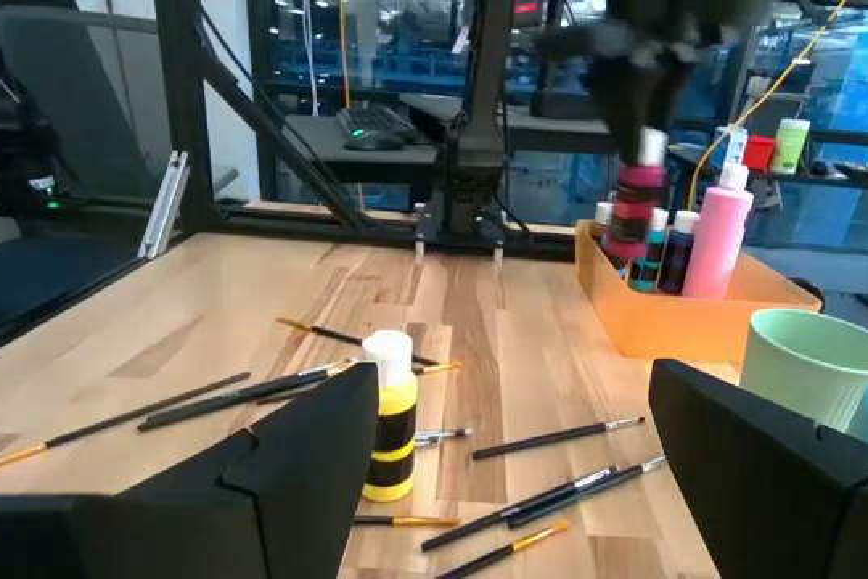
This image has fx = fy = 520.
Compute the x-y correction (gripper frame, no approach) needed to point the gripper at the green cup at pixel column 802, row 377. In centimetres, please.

Aligning the claw with the green cup at pixel column 802, row 377 in the gripper's frame takes 17.3 cm to the right and 9.3 cm down.

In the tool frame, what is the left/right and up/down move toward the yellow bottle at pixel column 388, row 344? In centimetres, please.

Move the gripper 5.6 cm to the left and 6.8 cm down.

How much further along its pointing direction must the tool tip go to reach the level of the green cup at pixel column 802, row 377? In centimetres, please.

15.9 cm along the approach axis.

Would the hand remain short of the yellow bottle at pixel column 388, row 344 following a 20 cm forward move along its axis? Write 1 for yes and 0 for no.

0

